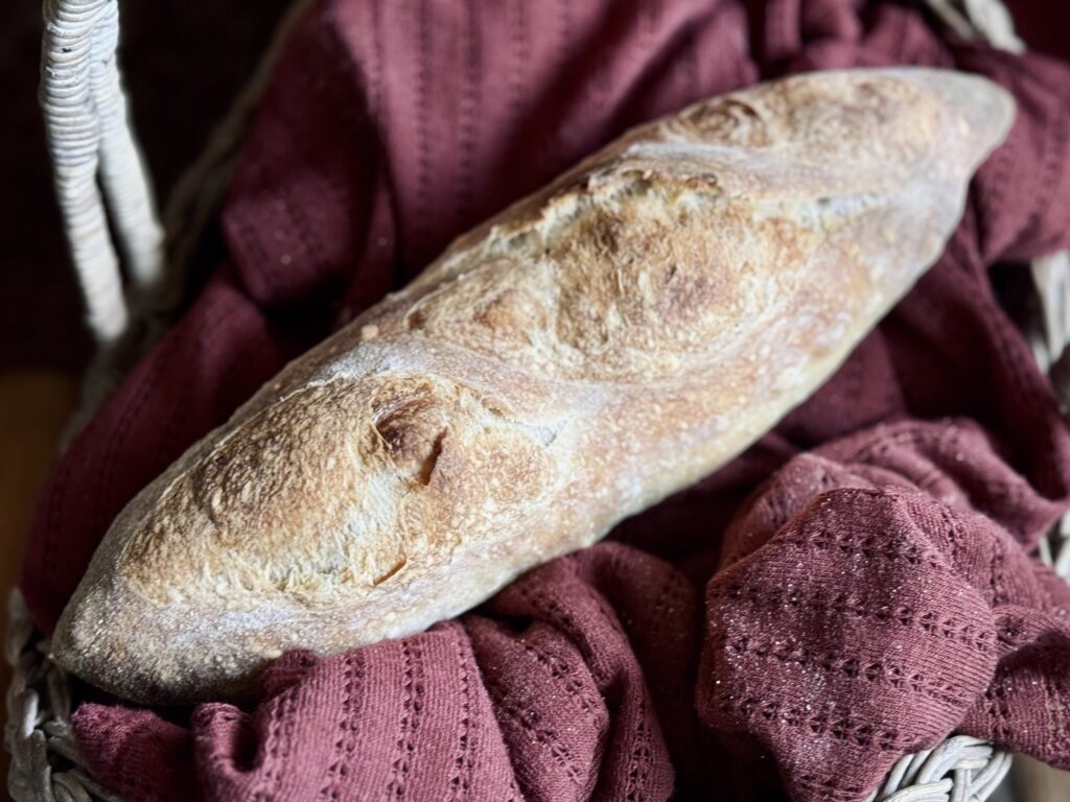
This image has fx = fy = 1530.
Estimate the camera's range to the bread loaf. (in centimetres)
46 centimetres

Of the spot at column 4, row 497 and the spot at column 311, row 400, which lies nearer to the camera?
The spot at column 311, row 400

What's the distance from my viewpoint to the spot at column 1022, row 232 in centimetres?
53 centimetres

how far the bread loaf located at column 535, row 383 from the spot at column 311, row 400
(in centimetres)
7 centimetres

